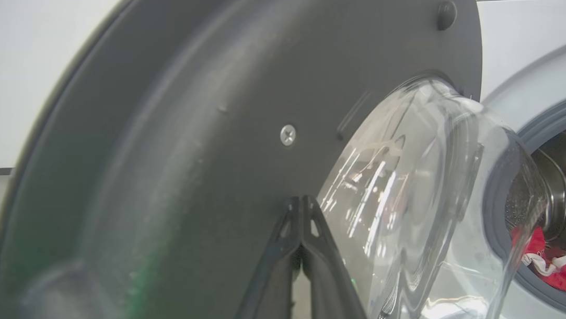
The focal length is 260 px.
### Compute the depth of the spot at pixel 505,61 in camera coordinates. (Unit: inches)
Approximately 11.7 inches.

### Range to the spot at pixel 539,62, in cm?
Approximately 27.9 centimetres.

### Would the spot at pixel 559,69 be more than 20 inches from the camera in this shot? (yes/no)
No.

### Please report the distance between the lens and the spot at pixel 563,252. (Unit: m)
Approximately 0.365 metres.

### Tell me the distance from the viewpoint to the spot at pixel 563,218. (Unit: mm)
Approximately 360 millimetres.

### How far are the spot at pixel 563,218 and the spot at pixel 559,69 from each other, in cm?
Approximately 24.7 centimetres.

